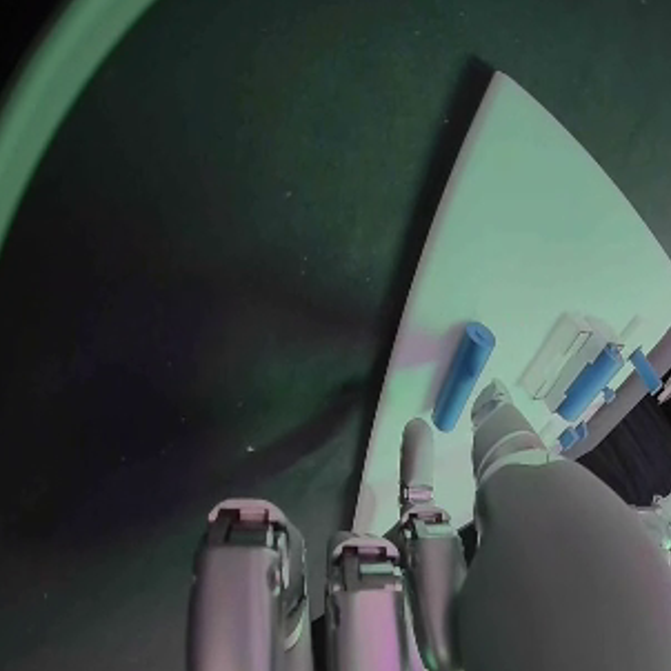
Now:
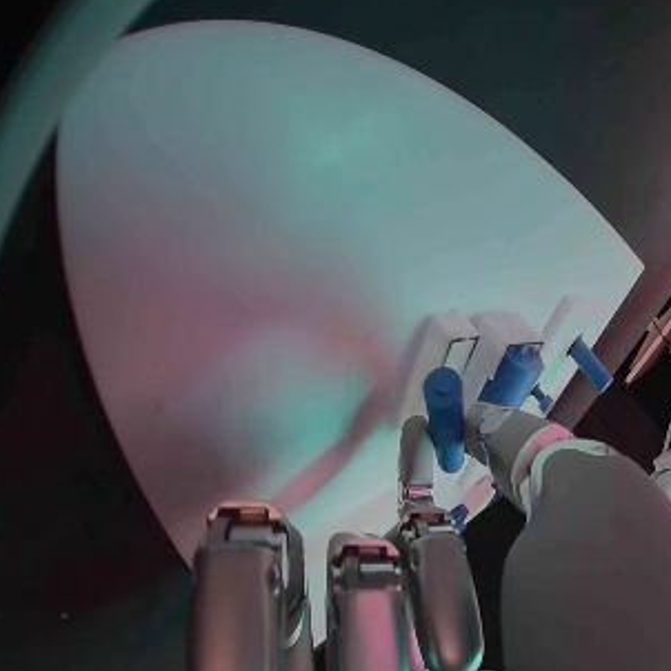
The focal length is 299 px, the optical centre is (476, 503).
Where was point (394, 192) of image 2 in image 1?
[579, 237]
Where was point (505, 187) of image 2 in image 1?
[625, 242]
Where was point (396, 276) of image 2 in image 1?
[562, 283]
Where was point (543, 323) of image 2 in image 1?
[621, 328]
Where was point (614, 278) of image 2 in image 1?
[670, 305]
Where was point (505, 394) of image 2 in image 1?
[597, 375]
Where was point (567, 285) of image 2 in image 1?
[640, 306]
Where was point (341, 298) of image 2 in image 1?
[536, 287]
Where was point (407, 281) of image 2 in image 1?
[566, 287]
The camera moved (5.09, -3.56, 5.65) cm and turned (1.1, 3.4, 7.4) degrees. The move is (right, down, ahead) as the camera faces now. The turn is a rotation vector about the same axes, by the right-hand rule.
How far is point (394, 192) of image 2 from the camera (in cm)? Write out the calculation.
Same point in image 1: (579, 237)
Lens distortion: too large to triangulate
Estimated depth ~ 6.3 cm
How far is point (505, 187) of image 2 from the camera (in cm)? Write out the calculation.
Same point in image 1: (625, 242)
Lens distortion: too large to triangulate
Estimated depth ~ 8.5 cm
